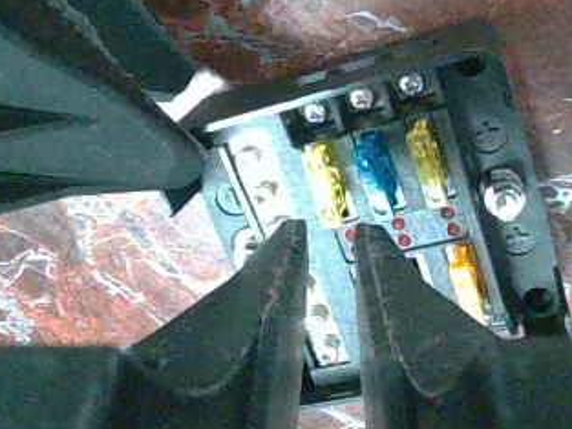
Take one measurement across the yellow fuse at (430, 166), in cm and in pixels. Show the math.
Real size: about 2.1 cm
Opposite edges: (416, 122), (443, 207)
Apparent size = sqrt((443 - 416)^2 + (207 - 122)^2) = 89 px
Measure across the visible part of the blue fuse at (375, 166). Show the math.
Real size: about 2.0 cm
Opposite edges: (363, 134), (392, 211)
Apparent size = sqrt((392 - 363)^2 + (211 - 134)^2) = 82 px
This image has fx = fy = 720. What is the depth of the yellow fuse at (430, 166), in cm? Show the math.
Distance = focal length * real size / apparent size = 720 * 2.1 / 89 = 17.0 cm
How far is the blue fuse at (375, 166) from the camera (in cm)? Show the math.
Distance = focal length * real size / apparent size = 720 * 2.0 / 82 = 17.6 cm
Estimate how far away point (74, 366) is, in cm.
3.3
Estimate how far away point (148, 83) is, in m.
0.184
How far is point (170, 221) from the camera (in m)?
0.217
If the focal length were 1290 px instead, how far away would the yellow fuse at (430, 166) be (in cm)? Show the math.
Distance = focal length * real size / apparent size = 1290 * 2.1 / 89 = 30.4 cm
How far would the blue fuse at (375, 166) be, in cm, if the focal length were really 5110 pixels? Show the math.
Distance = focal length * real size / apparent size = 5110 * 2.0 / 82 = 124.6 cm
